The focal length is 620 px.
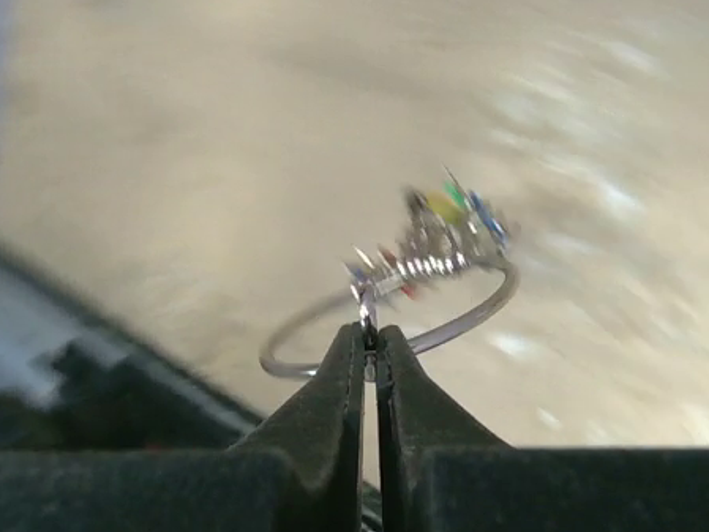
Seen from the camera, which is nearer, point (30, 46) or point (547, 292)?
point (547, 292)

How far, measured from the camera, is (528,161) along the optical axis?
347mm

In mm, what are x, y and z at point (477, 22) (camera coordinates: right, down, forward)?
(71, -139, 353)

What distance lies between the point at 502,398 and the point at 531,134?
0.16m

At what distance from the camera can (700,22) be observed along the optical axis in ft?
0.97

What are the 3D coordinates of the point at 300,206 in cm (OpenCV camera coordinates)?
(-3.7, -4.1, 43.4)

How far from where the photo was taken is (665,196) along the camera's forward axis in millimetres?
312

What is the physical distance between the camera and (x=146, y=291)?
528mm

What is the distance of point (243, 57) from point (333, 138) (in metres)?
0.10

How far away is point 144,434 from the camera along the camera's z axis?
1.723ft

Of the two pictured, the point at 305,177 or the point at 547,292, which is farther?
the point at 305,177

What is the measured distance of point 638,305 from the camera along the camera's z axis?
1.064ft

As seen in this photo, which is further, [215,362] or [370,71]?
[215,362]

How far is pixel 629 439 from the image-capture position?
0.34m

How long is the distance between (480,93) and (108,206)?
1.122ft

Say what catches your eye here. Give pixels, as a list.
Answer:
- thin silvery keyring [472,319]

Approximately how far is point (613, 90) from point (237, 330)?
0.31 meters

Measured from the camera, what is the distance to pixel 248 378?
0.48 meters
